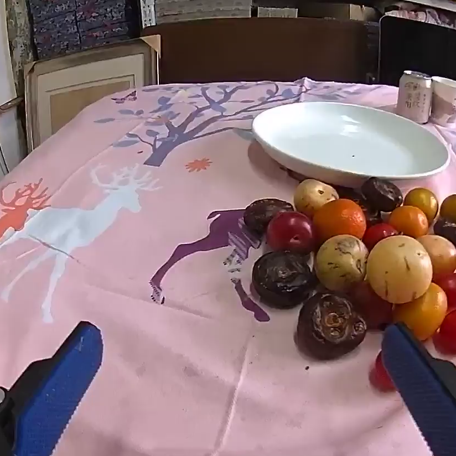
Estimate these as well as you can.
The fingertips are 3 inches off the table.
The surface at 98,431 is 0 inches above the table.
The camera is 7 inches above the table.
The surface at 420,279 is 2 inches above the table.
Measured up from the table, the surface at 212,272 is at 0 inches.
